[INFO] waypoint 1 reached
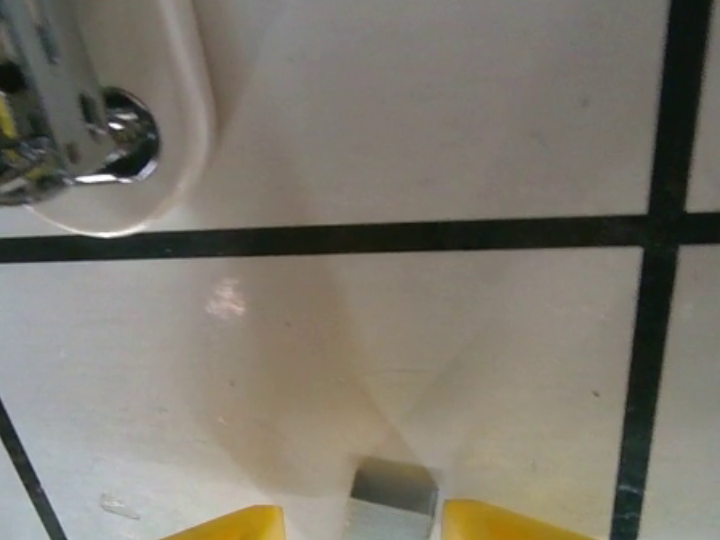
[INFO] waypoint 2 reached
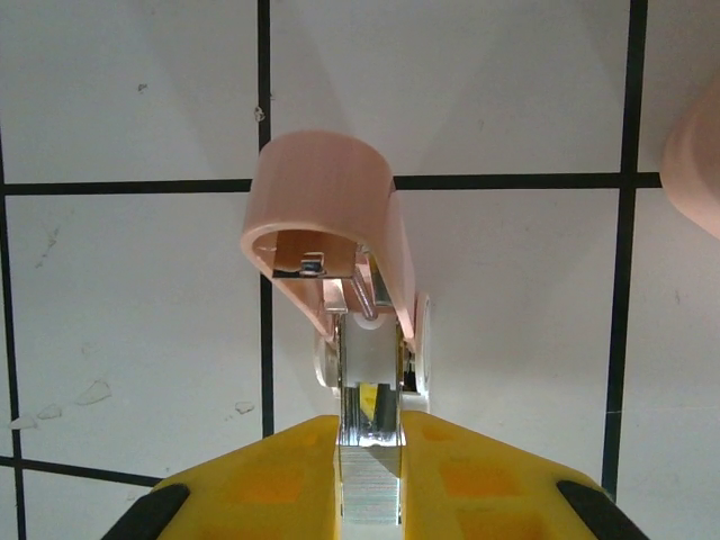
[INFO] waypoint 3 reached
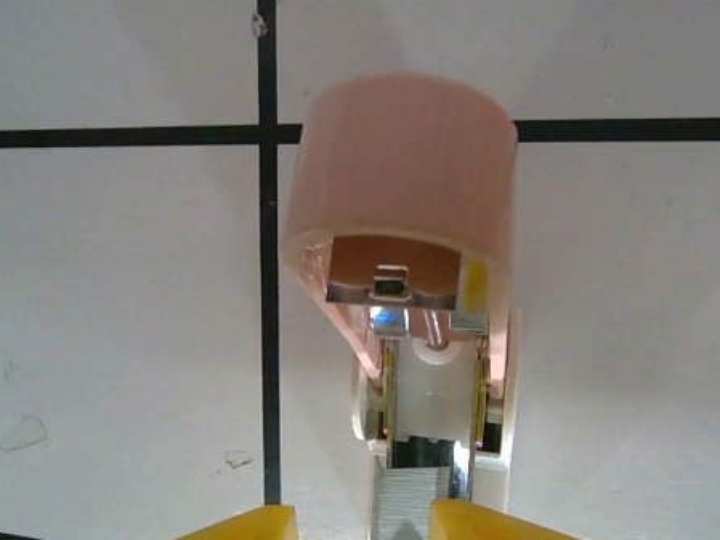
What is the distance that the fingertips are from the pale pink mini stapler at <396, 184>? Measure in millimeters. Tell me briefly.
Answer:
The fingertips are 60 mm from the pale pink mini stapler at <396, 184>.
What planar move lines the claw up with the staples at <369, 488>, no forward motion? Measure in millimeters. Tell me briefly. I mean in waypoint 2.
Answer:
0 mm to the right and 11 mm down to line up with the staples at <369, 488>.
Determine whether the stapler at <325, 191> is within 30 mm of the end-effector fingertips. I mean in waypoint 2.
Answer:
nope
